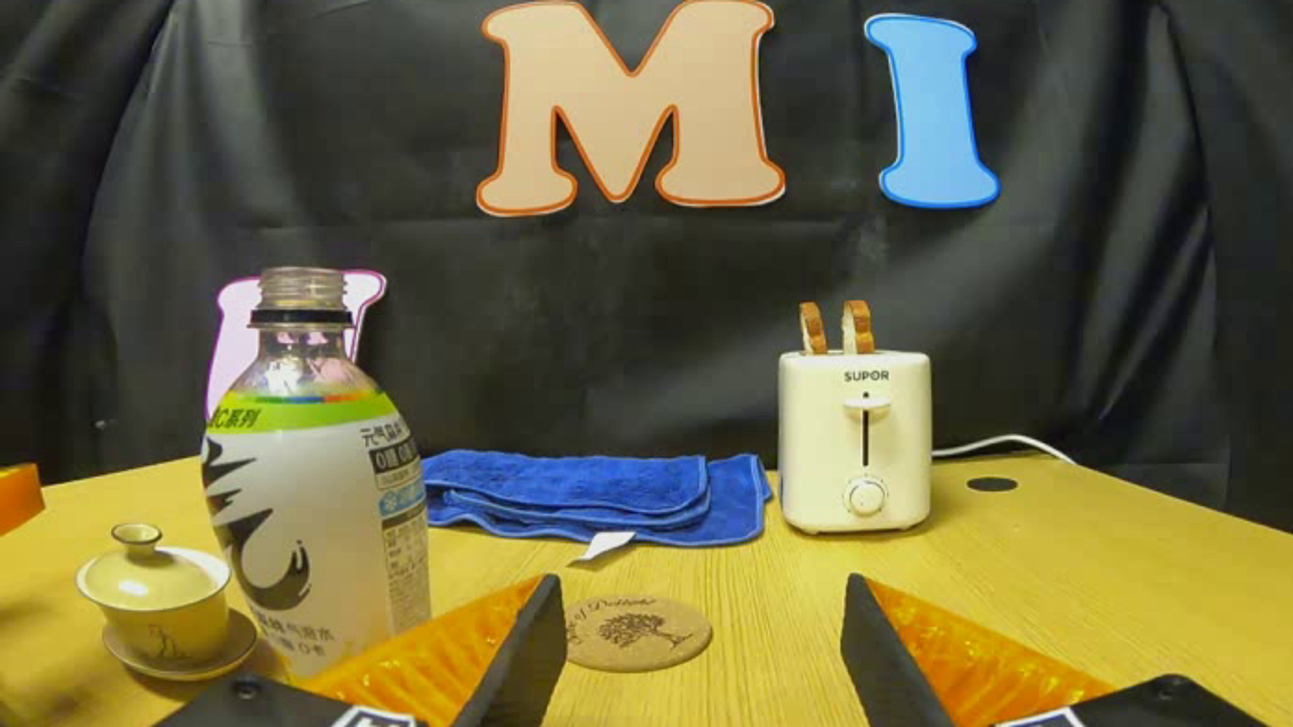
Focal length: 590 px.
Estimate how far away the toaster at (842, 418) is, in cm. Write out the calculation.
True span ≈ 14.3 cm
Endpoints: (780, 418), (932, 418)
Span in the image = 932 - 780 = 152 px
Depth = focal length × true span / span in the image = 590 × 14.3 / 152 = 55.5 cm
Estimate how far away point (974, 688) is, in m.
0.092
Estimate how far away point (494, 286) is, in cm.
75.8
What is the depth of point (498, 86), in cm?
70.9
